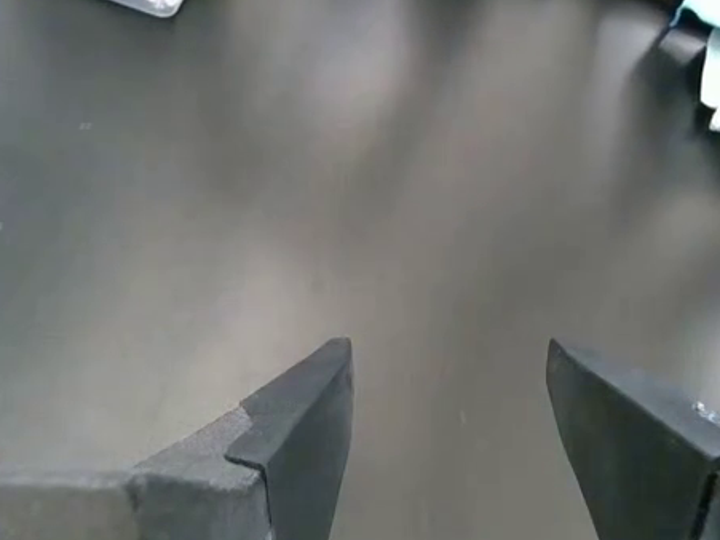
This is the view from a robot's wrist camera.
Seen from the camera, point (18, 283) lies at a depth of 28.5 cm.
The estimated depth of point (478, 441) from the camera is 29.3 cm.
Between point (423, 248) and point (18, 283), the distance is 22.7 cm.
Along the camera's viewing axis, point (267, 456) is 6.2 cm out.
